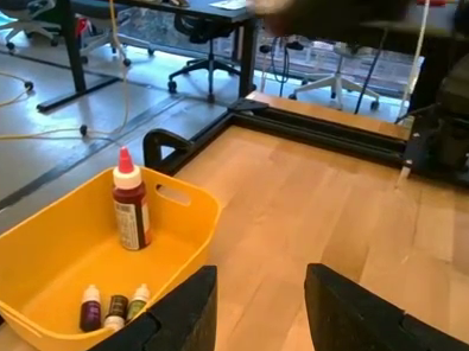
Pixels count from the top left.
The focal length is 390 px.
> in the picture, is the small vial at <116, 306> down or up relative to the red-capped bottle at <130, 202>?
down
> Which side of the image would the yellow plastic bin at <58, 254> move toward on its way to the red-capped bottle, the left or the right?
right
> Is the red-capped bottle too wide to be grasped by fingers that can open only to 0.77 inches? True or false?
true
> Work out the camera-relative left/right, up/down and forward/back move that takes the small vial at <116, 306> to the spot where the yellow plastic bin at <58, 254> is. Answer in inches. No need to be exact.
left 3, up 2 and forward 1
